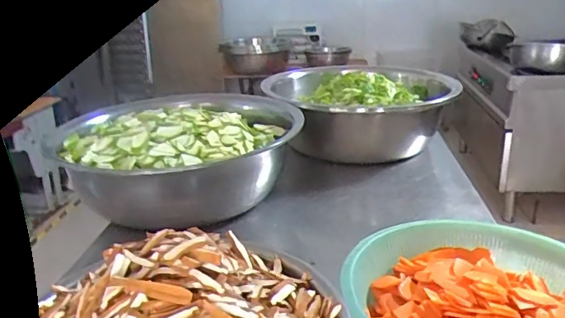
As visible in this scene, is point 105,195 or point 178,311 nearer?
point 178,311

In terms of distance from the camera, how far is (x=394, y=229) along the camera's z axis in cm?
73.3

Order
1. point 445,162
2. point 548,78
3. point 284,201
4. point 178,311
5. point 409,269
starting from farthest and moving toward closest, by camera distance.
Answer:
point 548,78, point 445,162, point 284,201, point 409,269, point 178,311

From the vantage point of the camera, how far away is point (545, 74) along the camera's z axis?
7.839ft

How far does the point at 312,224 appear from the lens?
1063 millimetres

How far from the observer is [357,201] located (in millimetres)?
1102

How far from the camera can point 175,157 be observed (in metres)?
0.96

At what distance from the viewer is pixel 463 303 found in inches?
23.52

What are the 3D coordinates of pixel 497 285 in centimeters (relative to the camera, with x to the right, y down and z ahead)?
(27.3, 16.0, 62.0)

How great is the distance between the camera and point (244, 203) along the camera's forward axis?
39.70 inches

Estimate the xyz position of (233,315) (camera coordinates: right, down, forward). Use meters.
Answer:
(-0.046, 0.146, 0.457)

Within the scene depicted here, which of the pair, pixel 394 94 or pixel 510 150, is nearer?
pixel 394 94

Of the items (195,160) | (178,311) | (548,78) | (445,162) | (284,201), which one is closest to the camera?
(178,311)

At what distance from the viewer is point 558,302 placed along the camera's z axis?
60.1cm

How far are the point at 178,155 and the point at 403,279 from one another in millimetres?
506

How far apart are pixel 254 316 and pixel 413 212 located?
2.259 ft

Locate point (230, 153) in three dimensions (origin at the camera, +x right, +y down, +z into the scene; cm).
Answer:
(-10.6, -1.1, 98.9)

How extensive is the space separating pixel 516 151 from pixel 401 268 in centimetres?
215.7

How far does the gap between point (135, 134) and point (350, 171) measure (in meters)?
0.60

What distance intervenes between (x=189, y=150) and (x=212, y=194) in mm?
128

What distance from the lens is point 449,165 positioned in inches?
49.69

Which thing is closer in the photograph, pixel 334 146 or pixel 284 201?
pixel 284 201

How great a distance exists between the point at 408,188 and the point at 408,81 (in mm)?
508
